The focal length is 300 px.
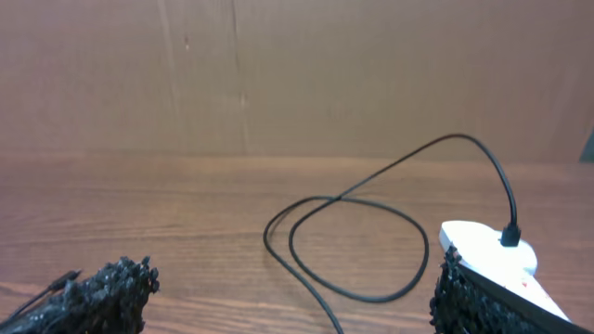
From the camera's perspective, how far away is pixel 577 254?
0.358 meters

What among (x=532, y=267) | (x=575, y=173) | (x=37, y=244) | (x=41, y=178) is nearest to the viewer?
(x=532, y=267)

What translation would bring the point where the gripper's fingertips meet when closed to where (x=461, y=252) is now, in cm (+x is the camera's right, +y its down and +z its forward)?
(16.5, 5.1, 20.0)

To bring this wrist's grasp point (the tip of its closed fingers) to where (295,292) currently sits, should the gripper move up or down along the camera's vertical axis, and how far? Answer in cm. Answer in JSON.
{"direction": "down", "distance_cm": 10.0}

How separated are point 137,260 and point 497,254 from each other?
1.297 ft

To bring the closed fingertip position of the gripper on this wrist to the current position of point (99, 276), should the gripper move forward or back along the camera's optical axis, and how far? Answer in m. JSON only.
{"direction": "back", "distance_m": 0.020}

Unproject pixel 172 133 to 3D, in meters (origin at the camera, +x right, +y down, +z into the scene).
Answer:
(-0.269, -0.071, 0.661)

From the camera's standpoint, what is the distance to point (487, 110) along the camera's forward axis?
566mm

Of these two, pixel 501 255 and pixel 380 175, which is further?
pixel 380 175

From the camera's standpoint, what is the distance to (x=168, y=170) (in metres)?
0.599

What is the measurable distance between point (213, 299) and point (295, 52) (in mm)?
440

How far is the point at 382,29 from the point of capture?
0.530 meters

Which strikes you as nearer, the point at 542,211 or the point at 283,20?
the point at 542,211

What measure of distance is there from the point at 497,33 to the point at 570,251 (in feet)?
1.194

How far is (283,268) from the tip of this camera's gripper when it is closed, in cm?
27.1

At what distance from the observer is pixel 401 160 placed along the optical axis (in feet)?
1.911

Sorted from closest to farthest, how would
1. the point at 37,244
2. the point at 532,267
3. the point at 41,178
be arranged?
the point at 532,267 < the point at 37,244 < the point at 41,178

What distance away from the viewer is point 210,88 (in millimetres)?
611

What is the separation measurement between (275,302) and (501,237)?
23.3 cm

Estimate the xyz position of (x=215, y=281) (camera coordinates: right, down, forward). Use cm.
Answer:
(-8.8, 13.0, 33.5)

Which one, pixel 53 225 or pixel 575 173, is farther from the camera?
pixel 575 173

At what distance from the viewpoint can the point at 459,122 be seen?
1.907 feet

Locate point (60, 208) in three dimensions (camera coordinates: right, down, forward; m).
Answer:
(-0.375, 0.069, 0.480)

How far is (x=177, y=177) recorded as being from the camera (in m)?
0.568

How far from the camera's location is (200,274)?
0.345 metres

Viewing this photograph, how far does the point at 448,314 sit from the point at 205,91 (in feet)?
1.989

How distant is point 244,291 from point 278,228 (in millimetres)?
113
